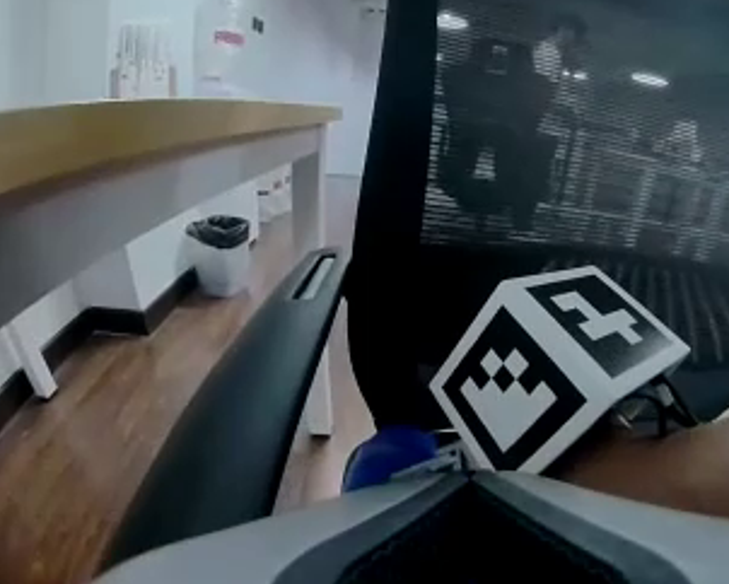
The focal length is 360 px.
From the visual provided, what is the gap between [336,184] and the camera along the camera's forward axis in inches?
157.80

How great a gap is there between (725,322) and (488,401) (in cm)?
32.0

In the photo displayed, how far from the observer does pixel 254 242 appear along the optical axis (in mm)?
2172

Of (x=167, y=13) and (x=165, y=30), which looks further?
(x=167, y=13)

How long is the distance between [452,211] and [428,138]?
55mm

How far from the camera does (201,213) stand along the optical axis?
5.360 ft

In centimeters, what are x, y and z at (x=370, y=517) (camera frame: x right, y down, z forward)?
(-0.1, 5.5, 8.1)

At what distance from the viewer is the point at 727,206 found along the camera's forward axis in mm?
230

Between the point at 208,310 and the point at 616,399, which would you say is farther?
the point at 208,310

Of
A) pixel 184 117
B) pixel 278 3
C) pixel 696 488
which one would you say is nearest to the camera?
pixel 696 488

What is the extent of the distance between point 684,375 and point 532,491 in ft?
1.13

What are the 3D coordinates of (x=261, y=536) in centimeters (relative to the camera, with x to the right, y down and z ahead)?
(-2.6, 5.5, 7.6)

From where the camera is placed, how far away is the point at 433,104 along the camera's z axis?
0.25 metres

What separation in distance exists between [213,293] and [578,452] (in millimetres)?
1667

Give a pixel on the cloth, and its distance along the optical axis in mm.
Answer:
(389,462), 265 mm

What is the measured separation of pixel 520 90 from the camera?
24.5cm

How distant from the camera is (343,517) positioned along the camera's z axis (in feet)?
0.27

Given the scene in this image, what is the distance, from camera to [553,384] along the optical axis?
0.11m
